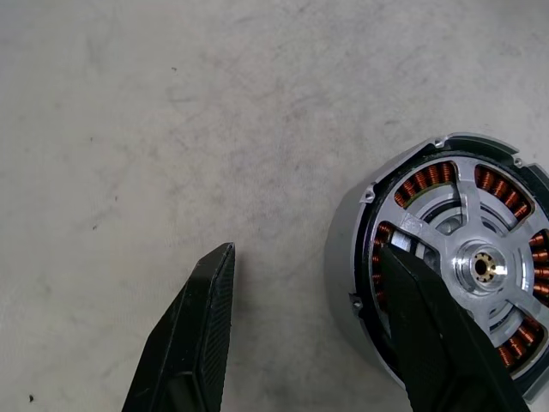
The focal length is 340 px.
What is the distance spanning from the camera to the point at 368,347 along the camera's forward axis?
3.87 inches

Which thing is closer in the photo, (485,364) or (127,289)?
(485,364)

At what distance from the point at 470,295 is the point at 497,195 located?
3.6cm

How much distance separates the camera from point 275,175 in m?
0.126

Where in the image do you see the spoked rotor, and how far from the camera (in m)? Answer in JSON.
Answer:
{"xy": [473, 258], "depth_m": 0.101}

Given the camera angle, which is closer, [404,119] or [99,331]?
[99,331]

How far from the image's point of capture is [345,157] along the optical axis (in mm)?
133

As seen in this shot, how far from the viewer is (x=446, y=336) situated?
0.067m

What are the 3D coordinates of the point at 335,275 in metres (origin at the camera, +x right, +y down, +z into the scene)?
(0.021, 0.022, 0.108)

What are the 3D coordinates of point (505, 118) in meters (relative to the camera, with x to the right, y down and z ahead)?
(0.109, -0.041, 0.153)

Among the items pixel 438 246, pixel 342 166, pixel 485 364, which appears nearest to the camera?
pixel 485 364

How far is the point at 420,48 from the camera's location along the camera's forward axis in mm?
151

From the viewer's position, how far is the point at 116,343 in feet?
0.346

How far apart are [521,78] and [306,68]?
0.109m

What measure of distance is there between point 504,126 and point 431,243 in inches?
3.59

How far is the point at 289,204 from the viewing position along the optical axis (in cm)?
12.4

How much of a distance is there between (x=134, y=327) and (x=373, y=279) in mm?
76

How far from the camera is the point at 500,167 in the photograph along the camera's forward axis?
111 mm
